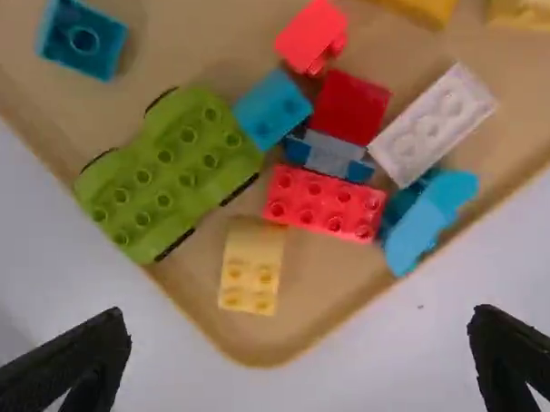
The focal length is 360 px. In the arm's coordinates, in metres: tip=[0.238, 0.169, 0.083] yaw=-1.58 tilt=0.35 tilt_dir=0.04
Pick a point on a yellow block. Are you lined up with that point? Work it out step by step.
Yellow block: at (251, 271)
Spot straight below the gripper: (303, 235)
Error right in the image ≈ -0.029 m
Error up in the image ≈ -0.016 m
Image right, in the arm's axes = (cos(yaw), sin(yaw)) = (cos(-1.58), sin(-1.58)) = (-0.009, -1.000)
Image up, in the arm's axes = (-sin(yaw), cos(yaw)) = (1.000, -0.009)
Move = error right × image right + error up × image up = -0.029 × (-0.009, -1.000) + (-0.016) × (1.000, -0.009) = (-0.016, 0.029) m
Goal = tip + move = (0.238, 0.169) + (-0.016, 0.029) = (0.222, 0.198) m
Distance to move = √((-0.016)² + 0.029²) = 0.033 m
Lined up (within 0.02 m)? 0.033 ≥ 0.02, so no
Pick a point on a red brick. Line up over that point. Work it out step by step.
Red brick: at (324, 205)
Spot straight below the gripper: (303, 235)
Error right in the image ≈ 0.012 m
Error up in the image ≈ 0.020 m
Image right, in the arm's axes = (cos(yaw), sin(yaw)) = (cos(-1.58), sin(-1.58)) = (-0.009, -1.000)
Image up, in the arm's axes = (-sin(yaw), cos(yaw)) = (1.000, -0.009)
Move = error right × image right + error up × image up = 0.012 × (-0.009, -1.000) + 0.020 × (1.000, -0.009) = (0.020, -0.012) m
Goal = tip + move = (0.238, 0.169) + (0.020, -0.012) = (0.258, 0.157) m
Distance to move = √(0.020² + (-0.012)²) = 0.023 m
Lined up before moving (within 0.02 m)? 0.023 ≥ 0.02, so no
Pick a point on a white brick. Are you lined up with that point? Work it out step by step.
White brick: at (433, 126)
Spot straight below the gripper: (303, 235)
Error right in the image ≈ 0.068 m
Error up in the image ≈ 0.062 m
Image right, in the arm's axes = (cos(yaw), sin(yaw)) = (cos(-1.58), sin(-1.58)) = (-0.009, -1.000)
Image up, in the arm's axes = (-sin(yaw), cos(yaw)) = (1.000, -0.009)
Move = error right × image right + error up × image up = 0.068 × (-0.009, -1.000) + 0.062 × (1.000, -0.009) = (0.061, -0.069) m
Goal = tip + move = (0.238, 0.169) + (0.061, -0.069) = (0.299, 0.100) m
Distance to move = √(0.061² + (-0.069)²) = 0.092 m
Lined up (within 0.02 m)? 0.092 ≥ 0.02, so no
